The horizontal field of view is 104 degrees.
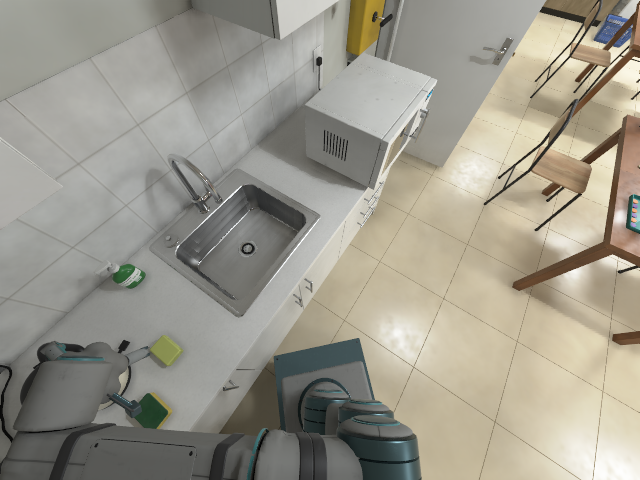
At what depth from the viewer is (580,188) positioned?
1794 mm

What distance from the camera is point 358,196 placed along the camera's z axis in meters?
1.167

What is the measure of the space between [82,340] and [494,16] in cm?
259.7

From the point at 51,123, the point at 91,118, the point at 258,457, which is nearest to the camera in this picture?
the point at 258,457

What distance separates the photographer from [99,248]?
0.881 meters

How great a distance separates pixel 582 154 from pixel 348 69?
117.09 inches

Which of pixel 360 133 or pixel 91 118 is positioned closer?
pixel 91 118

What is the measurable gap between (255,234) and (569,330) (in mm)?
2262

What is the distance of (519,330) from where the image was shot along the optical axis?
177.1cm

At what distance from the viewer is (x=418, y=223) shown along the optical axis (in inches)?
85.57

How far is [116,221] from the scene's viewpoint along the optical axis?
2.899ft

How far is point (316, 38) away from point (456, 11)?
1.004 meters

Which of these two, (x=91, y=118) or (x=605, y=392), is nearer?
(x=91, y=118)

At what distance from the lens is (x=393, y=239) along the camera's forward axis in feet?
6.879

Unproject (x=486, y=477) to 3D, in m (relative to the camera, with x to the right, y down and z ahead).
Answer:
(0.934, 1.332, 1.402)

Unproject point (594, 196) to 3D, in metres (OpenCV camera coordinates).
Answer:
(2.568, -0.407, 2.339)

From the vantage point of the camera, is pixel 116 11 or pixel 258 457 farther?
pixel 116 11

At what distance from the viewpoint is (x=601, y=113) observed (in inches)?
114.46

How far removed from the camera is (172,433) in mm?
322

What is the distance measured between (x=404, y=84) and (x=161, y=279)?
1294mm

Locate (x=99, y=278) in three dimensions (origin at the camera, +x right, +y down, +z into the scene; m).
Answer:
(-0.829, 0.145, 0.939)

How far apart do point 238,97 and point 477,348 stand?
6.780 feet

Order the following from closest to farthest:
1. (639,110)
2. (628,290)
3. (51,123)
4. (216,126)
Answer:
1. (51,123)
2. (216,126)
3. (628,290)
4. (639,110)
